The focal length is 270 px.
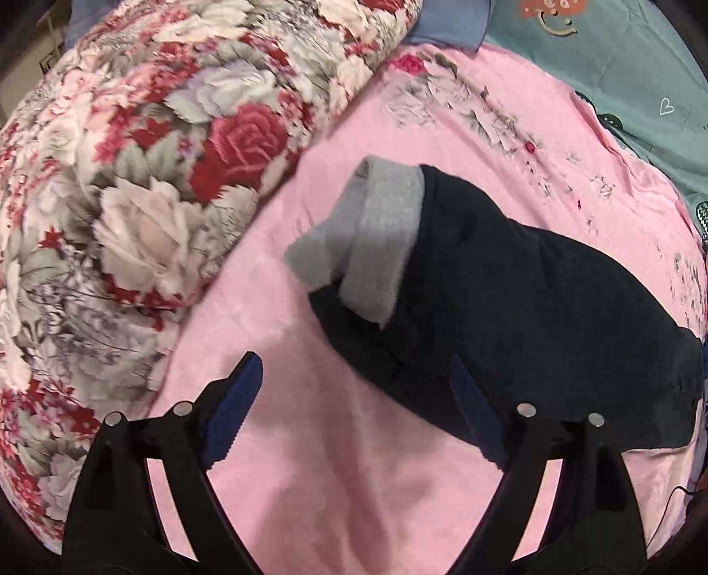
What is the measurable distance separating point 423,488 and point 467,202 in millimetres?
185

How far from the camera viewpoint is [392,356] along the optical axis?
0.151 meters

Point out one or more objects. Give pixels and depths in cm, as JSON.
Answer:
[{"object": "thick red-and-white rose-patterned quilt", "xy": [133, 199], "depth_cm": 10.1}, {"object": "pink floral bedsheet", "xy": [354, 465], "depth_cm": 13.9}]

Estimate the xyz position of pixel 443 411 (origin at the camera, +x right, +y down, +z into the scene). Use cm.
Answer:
(5.3, 7.7, 14.3)

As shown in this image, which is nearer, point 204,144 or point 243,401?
point 243,401

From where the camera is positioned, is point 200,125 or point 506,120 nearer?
point 200,125

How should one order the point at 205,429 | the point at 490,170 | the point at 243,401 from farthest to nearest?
the point at 490,170 > the point at 243,401 > the point at 205,429

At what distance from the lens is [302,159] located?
0.214m

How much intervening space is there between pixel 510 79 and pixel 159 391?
1.917 feet

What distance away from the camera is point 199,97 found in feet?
0.379

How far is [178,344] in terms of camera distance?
15.7 cm

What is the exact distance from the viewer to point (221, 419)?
72 millimetres

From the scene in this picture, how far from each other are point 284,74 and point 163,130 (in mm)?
97

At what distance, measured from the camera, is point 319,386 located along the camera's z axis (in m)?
0.158

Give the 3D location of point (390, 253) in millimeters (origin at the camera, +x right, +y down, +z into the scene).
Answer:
(19, -15, 141)

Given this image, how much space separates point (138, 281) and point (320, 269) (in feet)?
0.343

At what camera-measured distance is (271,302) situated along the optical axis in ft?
0.578

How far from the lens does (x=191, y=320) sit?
16.4 cm
